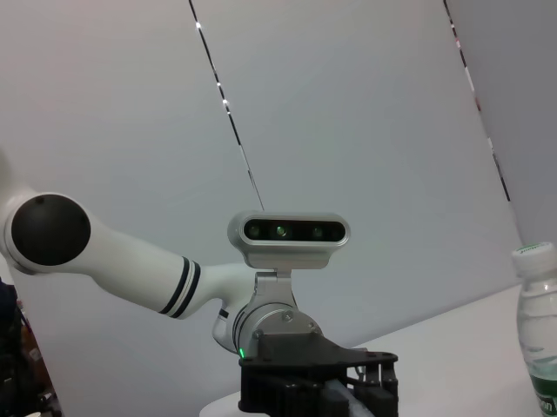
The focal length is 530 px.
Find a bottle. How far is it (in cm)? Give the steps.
Pixel: (540, 329)
Endpoints: (534, 245), (534, 391)
Size in the image = 391 - 245 = 146 px
Physical size ≈ 11.8 cm
Distance from the camera = focal length · physical size / size in the image = 530 · 11.8 / 146 = 42.8 cm
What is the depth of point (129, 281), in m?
0.477
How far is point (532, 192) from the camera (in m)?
0.830
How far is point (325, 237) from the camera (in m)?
0.429
